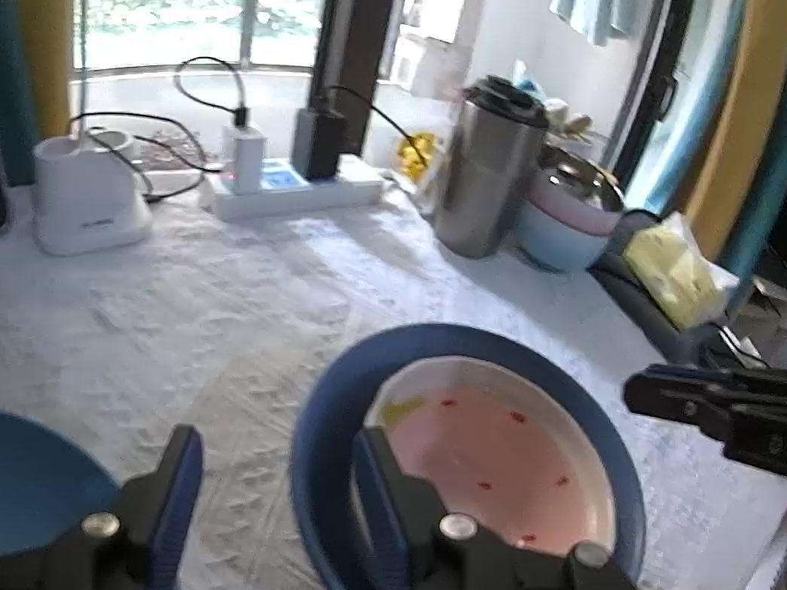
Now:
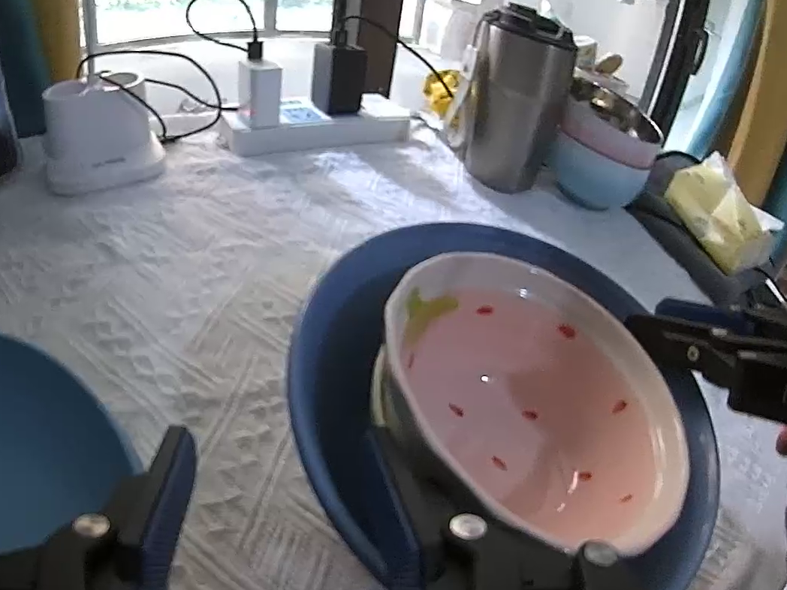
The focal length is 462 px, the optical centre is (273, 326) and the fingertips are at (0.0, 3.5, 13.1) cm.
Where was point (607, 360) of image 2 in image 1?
[552, 442]
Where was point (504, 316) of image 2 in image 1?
[467, 407]
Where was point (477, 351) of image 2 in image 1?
[443, 437]
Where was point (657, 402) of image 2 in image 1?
[593, 480]
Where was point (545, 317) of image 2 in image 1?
[502, 407]
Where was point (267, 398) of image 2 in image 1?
[256, 469]
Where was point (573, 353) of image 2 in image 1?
[523, 436]
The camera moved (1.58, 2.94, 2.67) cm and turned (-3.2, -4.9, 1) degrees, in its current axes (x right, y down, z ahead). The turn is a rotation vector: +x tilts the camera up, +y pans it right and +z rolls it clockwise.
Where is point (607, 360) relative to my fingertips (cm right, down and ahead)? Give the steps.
In image 1: (552, 442)
Lens distortion: too large to triangulate
Depth by eye: about 14.9 cm
Right of the camera: about 13.3 cm
Down from the camera: about 1.4 cm
Offset = (right, down, depth) - fingertips = (13.3, 1.4, 14.9) - (0.0, 3.5, 13.1) = (13.3, -2.1, 1.8) cm
If I closed now, would that point be between the fingertips? no
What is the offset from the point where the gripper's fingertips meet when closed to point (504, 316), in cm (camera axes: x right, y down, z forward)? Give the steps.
In image 1: (467, 407)
Lens distortion: too large to triangulate
Depth by eye: about 16.8 cm
Right of the camera: about 9.2 cm
Down from the camera: about -0.4 cm
Offset = (right, down, depth) - fingertips = (9.2, -0.4, 16.8) - (0.0, 3.5, 13.1) = (9.2, -3.9, 3.7) cm
If I closed now, would that point be between the fingertips? no
